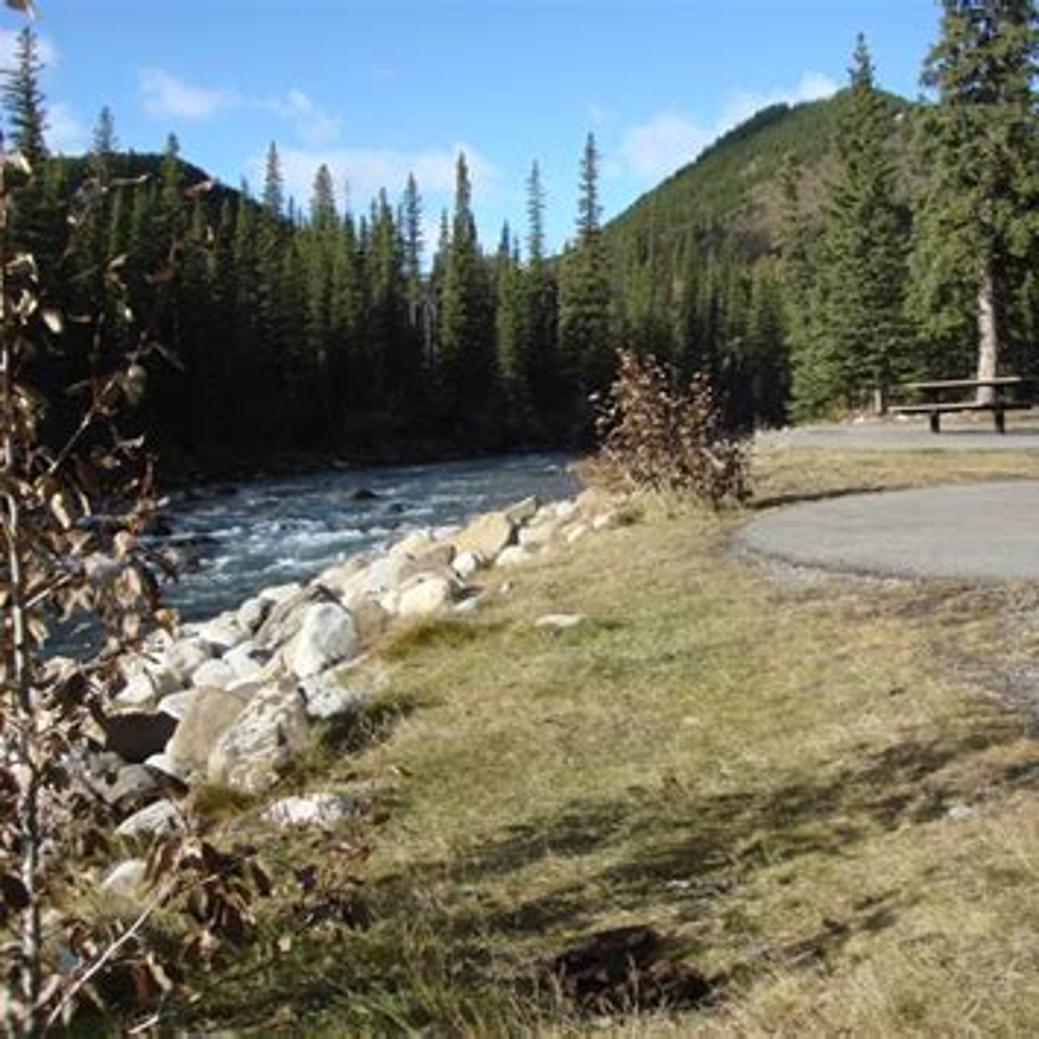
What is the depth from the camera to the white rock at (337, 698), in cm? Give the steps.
Edge pixels: (306, 710), (364, 690)
Physical span across the view ≈ 32.5 cm
Span in the image = √((364 − 306)² + (710 − 690)²) = 61 px
Focal length ≈ 1310 px
Depth = focal length × physical span / span in the image = 1310 × 32.5 / 61 = 698.0 cm
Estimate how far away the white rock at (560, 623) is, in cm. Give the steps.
Edge pixels: (535, 622), (583, 622)
Physical span across the view ≈ 29.3 cm
Span in the image = 583 − 535 = 48 px
Depth = focal length × physical span / span in the image = 1310 × 29.3 / 48 = 799.6 cm
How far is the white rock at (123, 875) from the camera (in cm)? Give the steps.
Edge pixels: (103, 878), (144, 878)
Physical span across the view ≈ 14.6 cm
Span in the image = 144 − 103 = 41 px
Depth = focal length × physical span / span in the image = 1310 × 14.6 / 41 = 466.5 cm
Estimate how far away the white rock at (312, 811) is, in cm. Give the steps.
Edge pixels: (266, 810), (360, 810)
Physical span across the view ≈ 37.7 cm
Span in the image = 360 − 266 = 94 px
Depth = focal length × physical span / span in the image = 1310 × 37.7 / 94 = 525.4 cm
